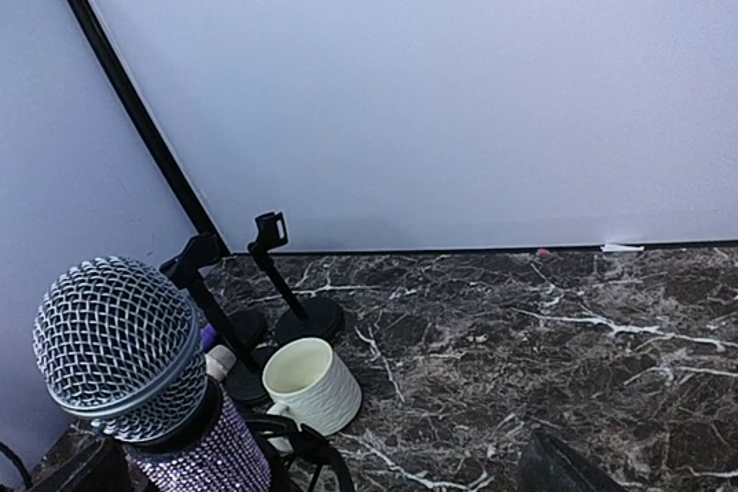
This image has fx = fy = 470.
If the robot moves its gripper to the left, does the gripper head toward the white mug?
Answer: yes
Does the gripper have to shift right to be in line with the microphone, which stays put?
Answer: no
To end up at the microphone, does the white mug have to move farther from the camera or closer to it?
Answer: closer
